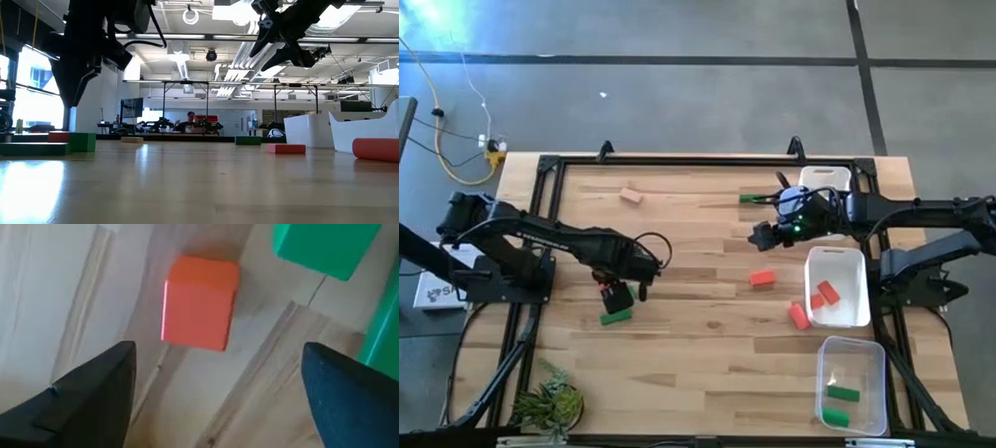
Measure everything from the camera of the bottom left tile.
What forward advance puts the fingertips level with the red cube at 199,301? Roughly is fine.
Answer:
About 2 inches, forward only.
